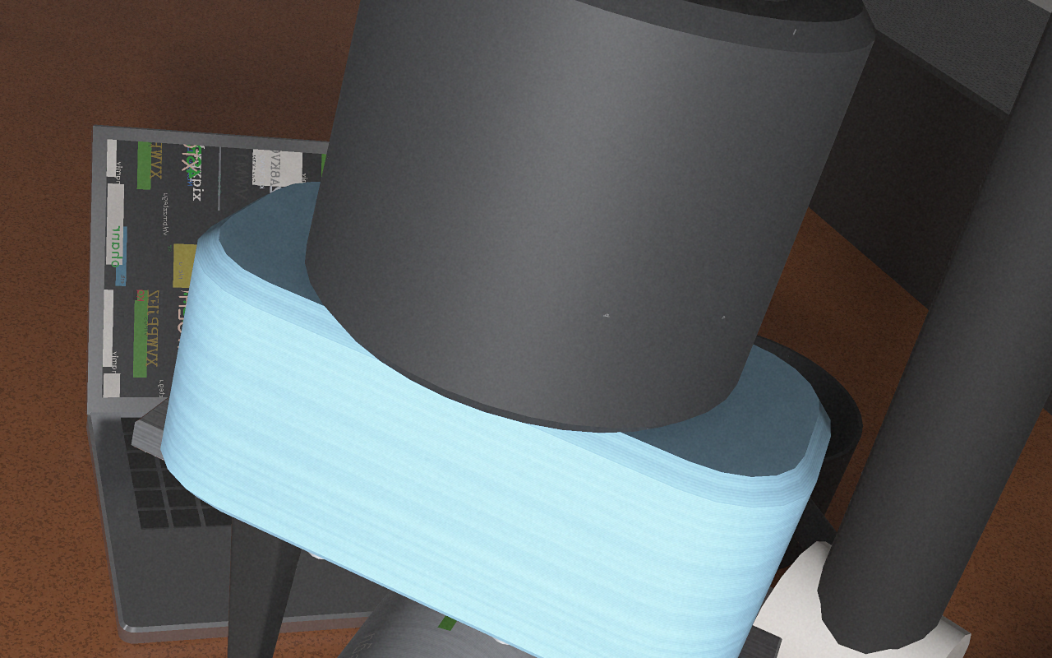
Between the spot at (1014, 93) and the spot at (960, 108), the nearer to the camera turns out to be the spot at (960, 108).
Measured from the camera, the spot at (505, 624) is two hundred twenty-one millimetres away.
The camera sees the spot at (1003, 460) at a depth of five hundred thirty-four millimetres.
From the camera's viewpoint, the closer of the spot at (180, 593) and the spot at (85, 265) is the spot at (180, 593).
